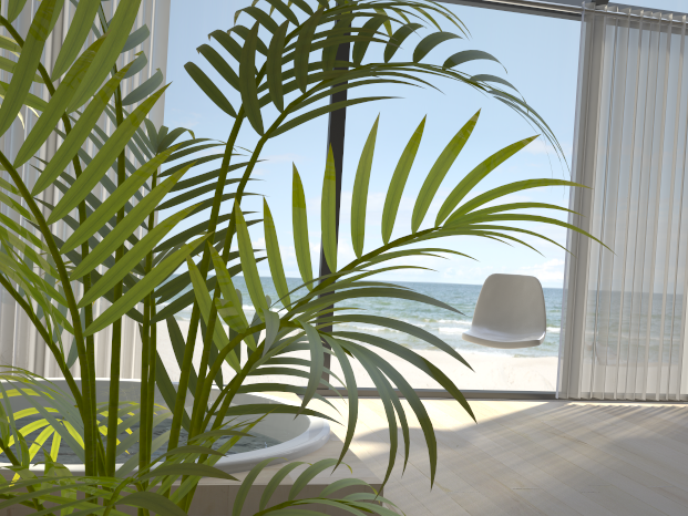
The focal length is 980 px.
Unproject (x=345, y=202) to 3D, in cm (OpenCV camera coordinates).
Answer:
(2, -87, 1530)

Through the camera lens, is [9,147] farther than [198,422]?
Yes

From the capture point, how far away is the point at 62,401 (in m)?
1.21

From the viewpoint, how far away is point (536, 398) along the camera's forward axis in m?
5.16

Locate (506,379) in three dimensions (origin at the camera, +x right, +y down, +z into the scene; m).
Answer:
(2.58, 1.92, 15.38)

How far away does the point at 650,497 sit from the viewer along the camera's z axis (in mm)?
3217

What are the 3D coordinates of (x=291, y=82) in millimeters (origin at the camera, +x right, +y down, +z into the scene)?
(-61, -207, 1165)

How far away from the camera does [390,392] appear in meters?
0.88

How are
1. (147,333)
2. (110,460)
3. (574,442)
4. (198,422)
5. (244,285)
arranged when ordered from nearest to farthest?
(198,422), (110,460), (147,333), (574,442), (244,285)

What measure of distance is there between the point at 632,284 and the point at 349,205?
33.8 feet

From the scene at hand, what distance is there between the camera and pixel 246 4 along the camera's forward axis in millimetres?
14996

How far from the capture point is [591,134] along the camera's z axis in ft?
16.7

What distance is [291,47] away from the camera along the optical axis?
1222 millimetres

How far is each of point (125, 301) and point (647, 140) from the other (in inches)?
180

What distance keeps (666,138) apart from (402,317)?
10.4 m

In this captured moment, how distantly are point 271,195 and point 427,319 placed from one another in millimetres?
3094

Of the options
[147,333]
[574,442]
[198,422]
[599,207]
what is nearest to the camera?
[198,422]

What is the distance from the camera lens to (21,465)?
1.08 meters

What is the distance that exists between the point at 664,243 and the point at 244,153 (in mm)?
10514

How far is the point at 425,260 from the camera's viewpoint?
15368mm

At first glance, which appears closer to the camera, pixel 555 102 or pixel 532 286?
pixel 532 286

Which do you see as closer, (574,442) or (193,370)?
(193,370)

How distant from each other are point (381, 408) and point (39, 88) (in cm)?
214
